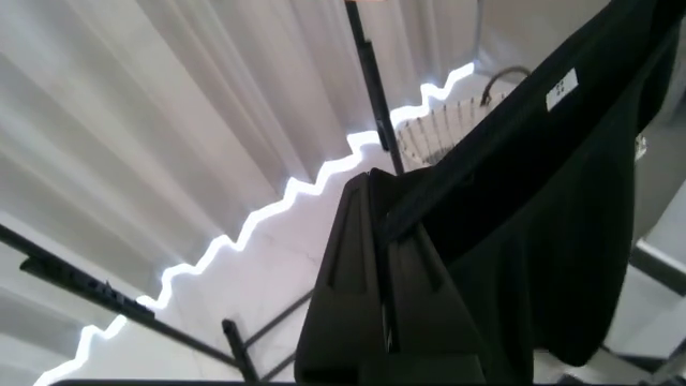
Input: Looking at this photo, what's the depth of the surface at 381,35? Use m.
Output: 1.37
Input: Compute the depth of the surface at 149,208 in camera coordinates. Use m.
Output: 1.21
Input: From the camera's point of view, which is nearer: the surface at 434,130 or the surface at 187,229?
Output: surface at 434,130
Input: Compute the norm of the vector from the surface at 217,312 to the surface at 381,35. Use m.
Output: 1.22
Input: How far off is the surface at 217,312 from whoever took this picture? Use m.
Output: 1.27
